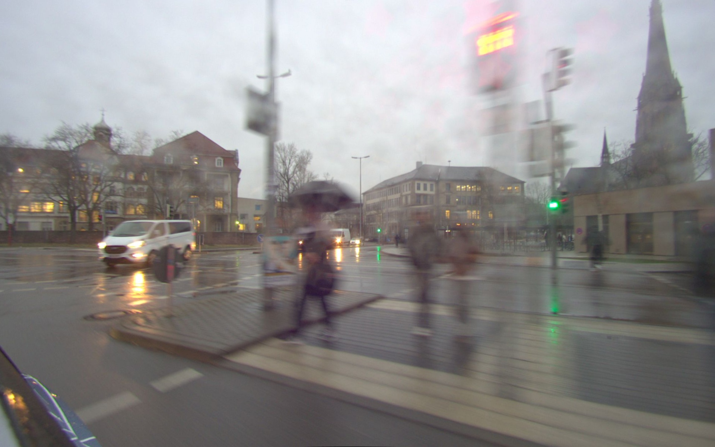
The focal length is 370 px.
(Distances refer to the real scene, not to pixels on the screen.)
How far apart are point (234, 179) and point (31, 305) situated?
242 feet

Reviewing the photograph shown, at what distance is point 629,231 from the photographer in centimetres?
2657

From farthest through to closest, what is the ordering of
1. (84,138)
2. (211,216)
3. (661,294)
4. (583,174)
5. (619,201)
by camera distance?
(211,216)
(84,138)
(583,174)
(619,201)
(661,294)

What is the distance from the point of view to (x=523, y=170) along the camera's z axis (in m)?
6.15

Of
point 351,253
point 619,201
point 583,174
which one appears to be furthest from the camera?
point 583,174

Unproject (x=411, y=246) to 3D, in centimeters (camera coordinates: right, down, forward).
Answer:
(90, 36, 562)

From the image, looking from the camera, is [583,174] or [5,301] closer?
[5,301]

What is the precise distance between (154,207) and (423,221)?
7581 centimetres

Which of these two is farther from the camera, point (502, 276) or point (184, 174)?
point (184, 174)

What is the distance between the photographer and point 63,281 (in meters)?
11.7

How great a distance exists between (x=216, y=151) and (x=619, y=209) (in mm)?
73045

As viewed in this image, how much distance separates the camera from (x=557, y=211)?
16909 mm

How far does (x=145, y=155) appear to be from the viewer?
192 ft

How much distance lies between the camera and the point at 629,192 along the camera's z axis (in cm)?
2641

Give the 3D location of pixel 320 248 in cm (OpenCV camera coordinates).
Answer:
(-41, 33, 492)

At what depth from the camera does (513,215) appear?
92.7 ft

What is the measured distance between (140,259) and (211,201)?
213ft

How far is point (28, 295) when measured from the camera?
9.08m

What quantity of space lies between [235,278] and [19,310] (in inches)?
221

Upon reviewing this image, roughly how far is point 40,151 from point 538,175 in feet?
241

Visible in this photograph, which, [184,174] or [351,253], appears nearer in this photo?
[351,253]

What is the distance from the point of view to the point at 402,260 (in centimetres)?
563

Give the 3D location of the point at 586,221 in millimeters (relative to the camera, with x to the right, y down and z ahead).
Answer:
(18564, -42, 29396)
